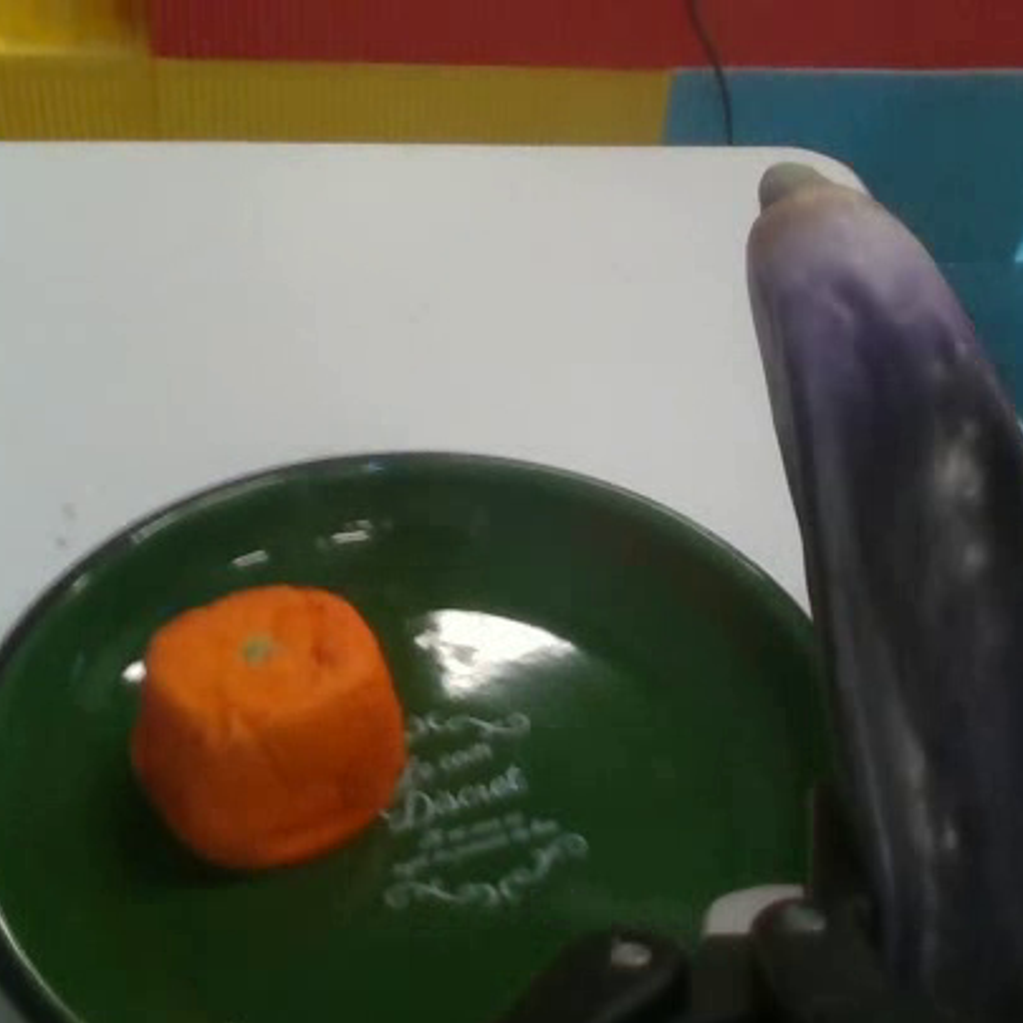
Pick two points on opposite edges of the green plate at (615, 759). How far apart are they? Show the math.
Physical span ≈ 22.1 cm
Edges: (7, 989), (723, 543)
Span in the image = √((723 - 7)² + (989 - 543)²) = 844 px
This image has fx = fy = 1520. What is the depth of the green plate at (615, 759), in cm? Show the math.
Depth = focal length · physical span / span in the image = 1520 · 22.1 / 844 = 39.8 cm
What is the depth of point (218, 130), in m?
0.88
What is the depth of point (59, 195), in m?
0.57
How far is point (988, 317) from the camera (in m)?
1.18
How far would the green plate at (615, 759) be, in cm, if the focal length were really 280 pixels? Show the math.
Depth = focal length · physical span / span in the image = 280 · 22.1 / 844 = 7.3 cm
